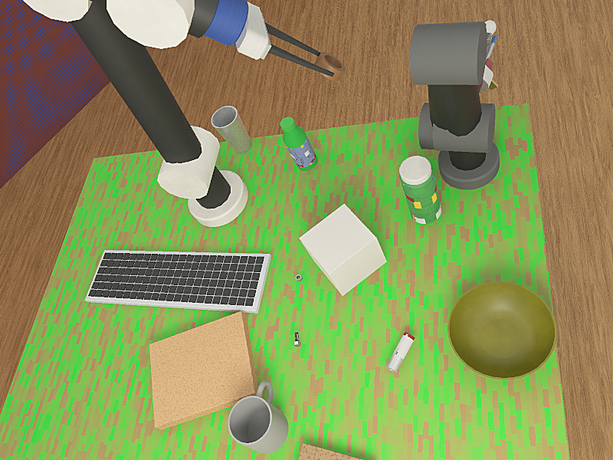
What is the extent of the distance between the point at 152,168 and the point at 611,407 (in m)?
1.472

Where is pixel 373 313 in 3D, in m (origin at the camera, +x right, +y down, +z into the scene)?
(0.126, 0.157, 1.054)

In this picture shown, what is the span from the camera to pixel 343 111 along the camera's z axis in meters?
2.563

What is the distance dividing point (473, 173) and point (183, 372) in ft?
2.250

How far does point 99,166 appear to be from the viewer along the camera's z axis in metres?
1.516

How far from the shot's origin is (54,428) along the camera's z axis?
1145 millimetres

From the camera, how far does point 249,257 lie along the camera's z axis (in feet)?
3.893

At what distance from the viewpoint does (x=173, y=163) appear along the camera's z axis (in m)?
1.125

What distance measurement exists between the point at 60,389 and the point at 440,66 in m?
0.995

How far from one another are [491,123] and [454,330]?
15.05 inches

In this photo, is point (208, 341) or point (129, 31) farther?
point (208, 341)

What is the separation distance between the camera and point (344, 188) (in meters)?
1.222

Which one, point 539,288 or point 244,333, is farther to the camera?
point 244,333

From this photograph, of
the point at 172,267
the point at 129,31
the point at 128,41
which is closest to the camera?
the point at 129,31

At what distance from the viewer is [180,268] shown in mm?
1230

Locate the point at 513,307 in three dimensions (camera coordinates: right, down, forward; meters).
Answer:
(0.356, 0.134, 0.965)

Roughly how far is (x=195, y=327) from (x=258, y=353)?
161 mm

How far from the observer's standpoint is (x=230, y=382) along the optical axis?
104.7 cm

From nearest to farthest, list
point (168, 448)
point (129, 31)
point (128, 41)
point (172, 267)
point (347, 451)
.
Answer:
point (129, 31), point (128, 41), point (347, 451), point (168, 448), point (172, 267)

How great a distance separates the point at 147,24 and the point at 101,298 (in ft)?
2.375

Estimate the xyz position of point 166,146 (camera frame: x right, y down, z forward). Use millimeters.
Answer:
(-269, -161, 1076)

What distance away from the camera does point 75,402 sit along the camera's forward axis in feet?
3.811

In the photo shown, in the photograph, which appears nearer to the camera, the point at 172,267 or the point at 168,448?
the point at 168,448
